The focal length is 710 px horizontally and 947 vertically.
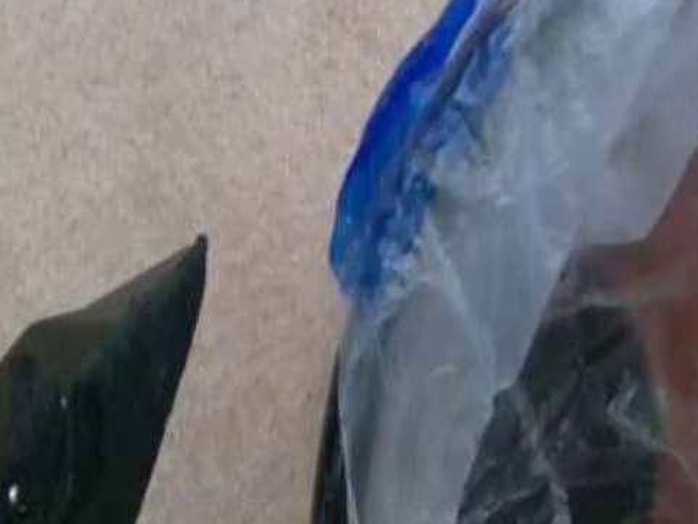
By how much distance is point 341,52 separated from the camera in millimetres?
402

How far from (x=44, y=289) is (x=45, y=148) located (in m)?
0.055

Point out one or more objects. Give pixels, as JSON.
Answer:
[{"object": "bin", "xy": [605, 121]}]

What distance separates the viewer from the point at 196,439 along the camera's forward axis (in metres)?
0.382

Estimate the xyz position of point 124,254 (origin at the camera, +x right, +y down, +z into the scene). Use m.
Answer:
(-0.117, -0.003, 0.385)

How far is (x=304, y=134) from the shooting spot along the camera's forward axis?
1.305ft

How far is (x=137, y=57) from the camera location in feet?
1.285

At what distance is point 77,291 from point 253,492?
120mm

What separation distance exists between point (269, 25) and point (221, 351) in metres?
0.137

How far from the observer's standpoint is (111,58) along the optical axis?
39.0 cm

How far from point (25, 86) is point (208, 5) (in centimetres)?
9.8

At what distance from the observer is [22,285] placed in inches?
14.91

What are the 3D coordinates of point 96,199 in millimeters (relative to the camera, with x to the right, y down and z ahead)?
(-131, -24, 385)

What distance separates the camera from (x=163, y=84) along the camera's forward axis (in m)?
0.392

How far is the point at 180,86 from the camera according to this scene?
0.393 meters
